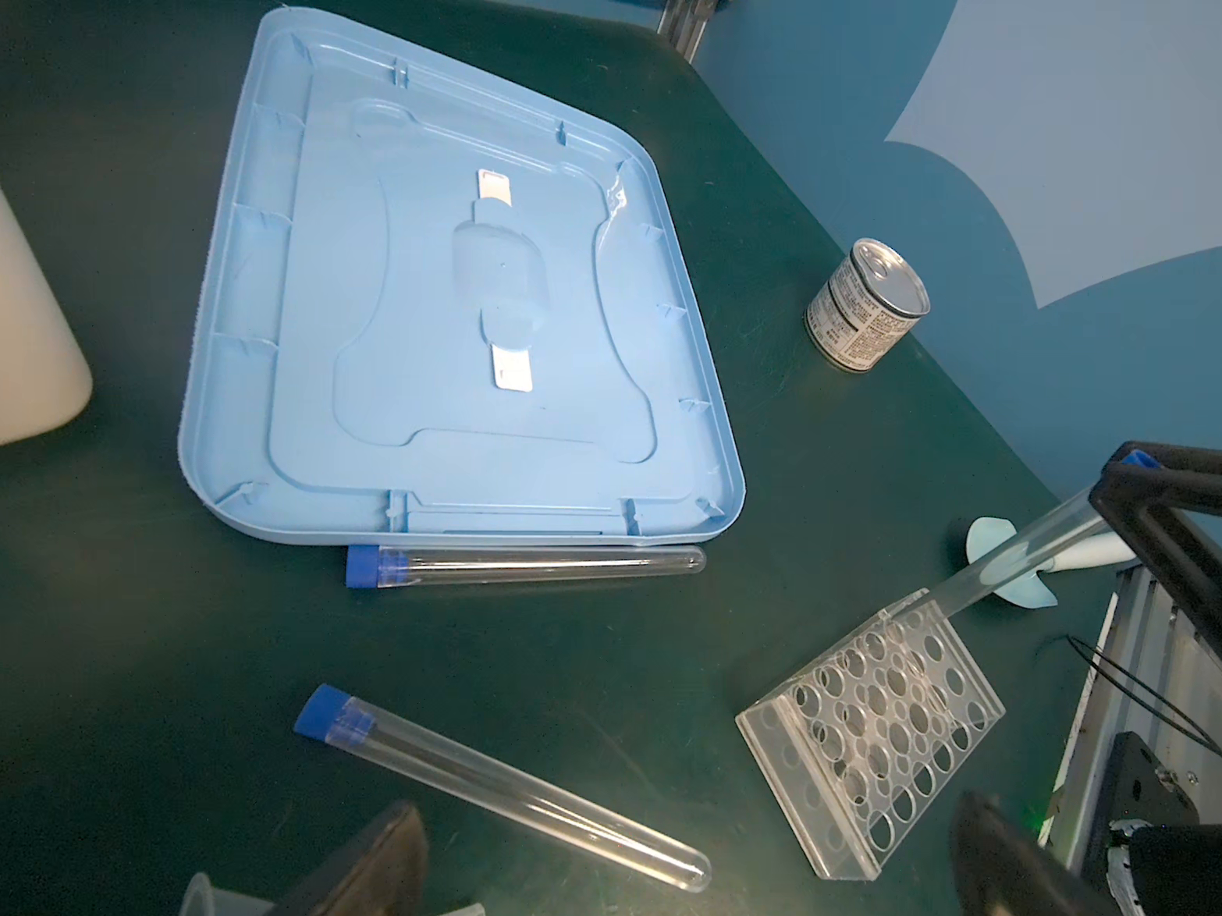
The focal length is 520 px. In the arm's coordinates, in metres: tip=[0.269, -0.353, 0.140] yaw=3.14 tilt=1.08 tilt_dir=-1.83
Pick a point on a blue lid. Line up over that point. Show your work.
Blue lid: at (449, 283)
Spot straight below the gripper: (528, 851)
Error right in the picture ~ -0.080 m
Error up in the picture ~ 0.245 m
Picture right, in the arm's axes = (cos(yaw), sin(yaw)) = (cos(3.14), sin(3.14)) = (-1.000, 0.002)
Picture up, in the arm's axes = (-sin(yaw), cos(yaw)) = (-0.002, -1.000)
Move = error right * picture right + error up * picture up = -0.080 * (-1.000, 0.002) + 0.245 * (-0.002, -1.000) = (0.080, -0.245) m
Target = tip + move = (0.269, -0.353) + (0.080, -0.245) = (0.349, -0.598) m
Length of the move = sqrt(0.080**2 + (-0.245)**2) = 0.258 m
Lined up before the move (within 0.02 m)? 0.258 >= 0.02, so no
